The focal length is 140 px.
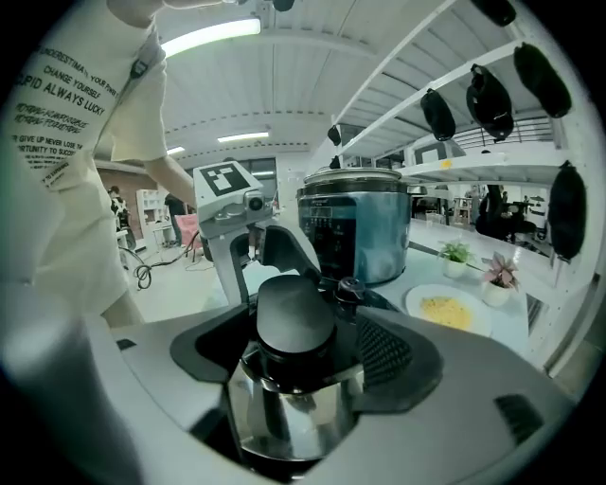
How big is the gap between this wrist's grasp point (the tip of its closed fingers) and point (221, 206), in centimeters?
14.2

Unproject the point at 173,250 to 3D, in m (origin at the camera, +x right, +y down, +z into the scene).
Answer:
(-3.170, 0.309, 2.894)

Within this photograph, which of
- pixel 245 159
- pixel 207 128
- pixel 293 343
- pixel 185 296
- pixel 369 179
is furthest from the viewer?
pixel 245 159

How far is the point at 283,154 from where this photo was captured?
4.39 m

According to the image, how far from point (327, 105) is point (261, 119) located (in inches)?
58.47

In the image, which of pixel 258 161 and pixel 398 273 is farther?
pixel 258 161

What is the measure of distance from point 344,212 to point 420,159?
3.385 ft

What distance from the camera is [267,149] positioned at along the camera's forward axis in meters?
4.29

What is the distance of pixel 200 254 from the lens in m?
2.60

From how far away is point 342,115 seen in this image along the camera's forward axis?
4.288 feet

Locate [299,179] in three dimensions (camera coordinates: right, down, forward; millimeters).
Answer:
(-23, -1852, 4322)

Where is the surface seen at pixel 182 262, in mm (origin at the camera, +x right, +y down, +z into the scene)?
(-2223, 464, 2231)

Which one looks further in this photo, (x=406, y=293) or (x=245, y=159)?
(x=245, y=159)

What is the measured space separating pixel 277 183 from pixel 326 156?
183.9cm

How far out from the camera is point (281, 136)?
146.38 inches

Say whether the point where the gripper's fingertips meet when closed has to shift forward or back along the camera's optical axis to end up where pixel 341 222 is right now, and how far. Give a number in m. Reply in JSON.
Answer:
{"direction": "forward", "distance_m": 0.103}

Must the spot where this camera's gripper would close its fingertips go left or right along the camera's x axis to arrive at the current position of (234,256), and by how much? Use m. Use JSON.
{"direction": "left", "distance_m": 0.068}

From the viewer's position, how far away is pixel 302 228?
266 millimetres

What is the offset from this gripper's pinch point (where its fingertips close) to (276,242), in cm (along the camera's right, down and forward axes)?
(-2.7, -4.8, 9.6)

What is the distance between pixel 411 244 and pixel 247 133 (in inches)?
149.84

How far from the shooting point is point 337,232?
0.21 metres

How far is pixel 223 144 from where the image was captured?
143.66 inches

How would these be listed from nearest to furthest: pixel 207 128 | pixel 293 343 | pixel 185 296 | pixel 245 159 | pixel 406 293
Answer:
pixel 293 343 → pixel 406 293 → pixel 185 296 → pixel 207 128 → pixel 245 159

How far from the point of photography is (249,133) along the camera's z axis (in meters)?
2.79

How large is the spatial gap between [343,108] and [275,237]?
12.115 ft

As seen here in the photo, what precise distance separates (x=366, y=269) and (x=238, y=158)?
210.26 inches

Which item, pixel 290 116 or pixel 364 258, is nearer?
pixel 364 258
